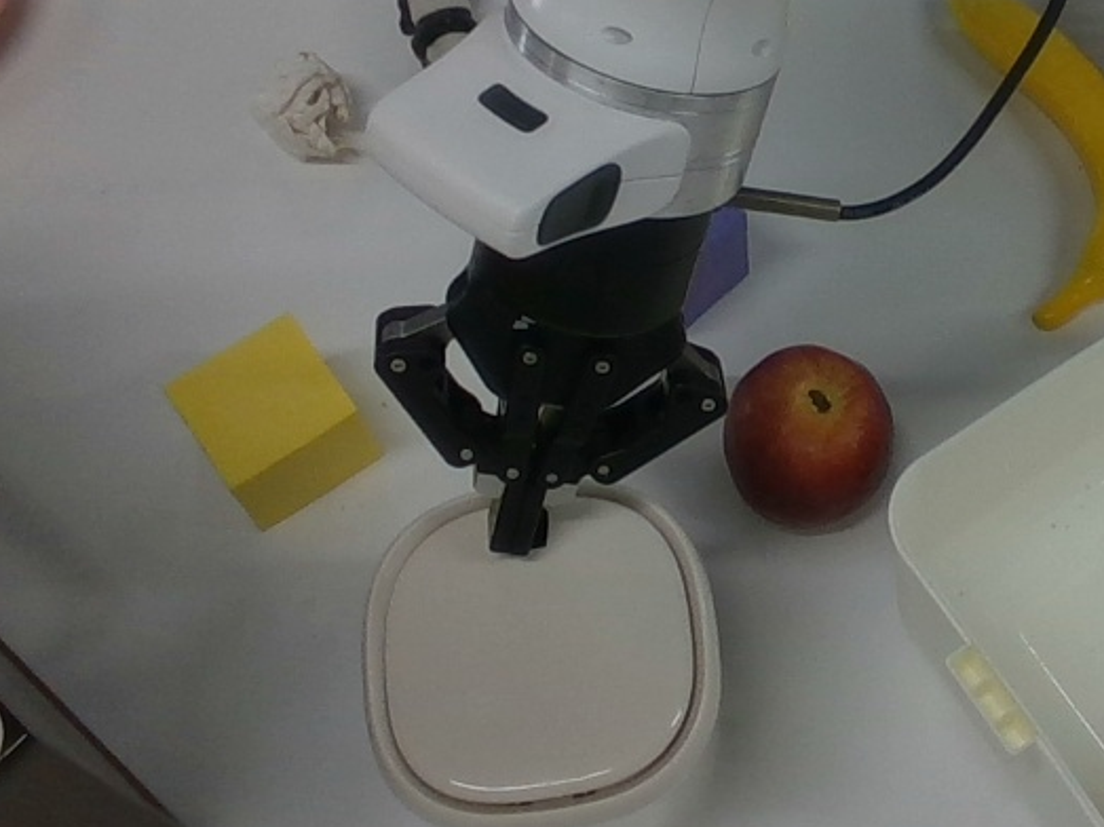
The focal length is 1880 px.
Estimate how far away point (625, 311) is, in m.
0.615
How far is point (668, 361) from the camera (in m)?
0.664
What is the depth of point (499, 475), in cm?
68.3
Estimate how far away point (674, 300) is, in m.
0.628
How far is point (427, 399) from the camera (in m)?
0.657
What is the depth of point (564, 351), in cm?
65.3
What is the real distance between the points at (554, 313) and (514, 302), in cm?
1.5
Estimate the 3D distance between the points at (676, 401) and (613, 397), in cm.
2.3
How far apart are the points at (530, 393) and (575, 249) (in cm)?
8.0
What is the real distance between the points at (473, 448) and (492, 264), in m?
0.088
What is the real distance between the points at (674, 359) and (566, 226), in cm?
12.1
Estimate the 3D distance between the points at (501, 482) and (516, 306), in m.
0.096
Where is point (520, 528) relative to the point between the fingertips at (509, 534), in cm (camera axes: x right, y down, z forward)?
0.6, -0.4, -1.1
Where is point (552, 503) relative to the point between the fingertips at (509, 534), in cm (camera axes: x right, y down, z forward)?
1.9, -1.4, -1.7
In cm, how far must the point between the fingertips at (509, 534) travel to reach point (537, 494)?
3.5
